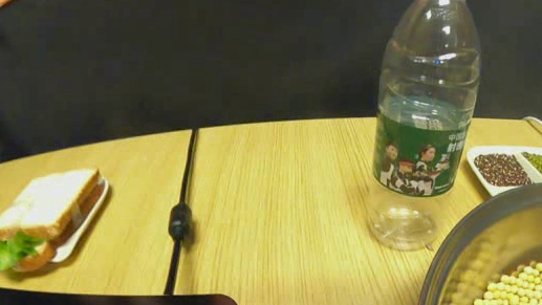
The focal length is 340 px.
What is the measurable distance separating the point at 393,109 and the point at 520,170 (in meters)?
0.23

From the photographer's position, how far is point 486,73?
1.505 ft

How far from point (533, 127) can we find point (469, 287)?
1.460 feet

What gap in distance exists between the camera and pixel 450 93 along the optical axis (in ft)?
0.49

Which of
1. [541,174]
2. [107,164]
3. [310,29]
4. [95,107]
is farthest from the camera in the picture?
[95,107]

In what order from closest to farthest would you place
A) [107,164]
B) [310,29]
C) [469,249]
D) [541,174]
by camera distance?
1. [469,249]
2. [541,174]
3. [107,164]
4. [310,29]

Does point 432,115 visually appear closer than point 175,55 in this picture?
Yes

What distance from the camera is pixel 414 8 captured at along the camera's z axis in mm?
147

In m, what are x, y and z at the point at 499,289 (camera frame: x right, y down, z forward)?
(0.132, 0.090, 0.147)

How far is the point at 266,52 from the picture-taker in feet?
1.54

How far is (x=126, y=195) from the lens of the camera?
0.31m

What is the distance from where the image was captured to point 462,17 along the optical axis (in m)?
0.14

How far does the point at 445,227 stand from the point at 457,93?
13.7 centimetres

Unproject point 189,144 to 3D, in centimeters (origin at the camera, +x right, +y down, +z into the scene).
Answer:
(-9.8, -1.4, 39.2)

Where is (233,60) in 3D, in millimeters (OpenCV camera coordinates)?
(-61, -152, 475)

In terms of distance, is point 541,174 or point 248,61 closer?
point 541,174

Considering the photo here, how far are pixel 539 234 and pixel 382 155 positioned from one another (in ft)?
0.39

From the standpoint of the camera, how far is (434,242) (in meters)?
0.21

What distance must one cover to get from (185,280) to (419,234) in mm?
165

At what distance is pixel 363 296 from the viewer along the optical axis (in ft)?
0.59

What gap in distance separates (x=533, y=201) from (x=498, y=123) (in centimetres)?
35.8

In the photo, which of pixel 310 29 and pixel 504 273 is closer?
pixel 504 273

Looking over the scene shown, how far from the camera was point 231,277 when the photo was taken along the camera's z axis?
0.679 ft
